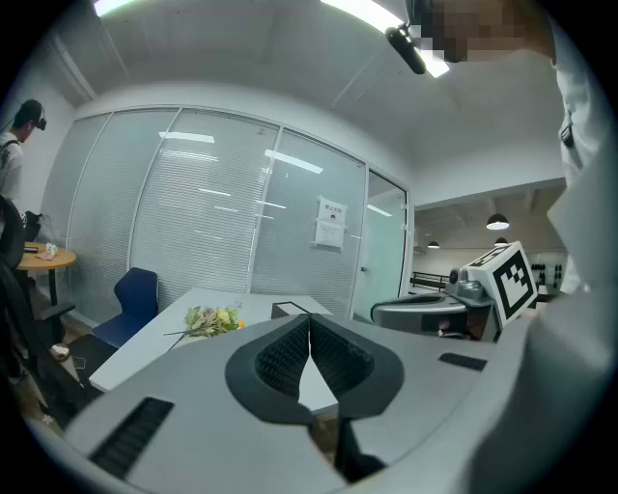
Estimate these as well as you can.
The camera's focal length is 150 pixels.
**What is the depth value of the surface at 252,284, in meters?**
1.16

**What is the depth value of the surface at 378,185, in meters?**
1.82

**What is the depth value of the surface at 409,257, in meters?**
1.94

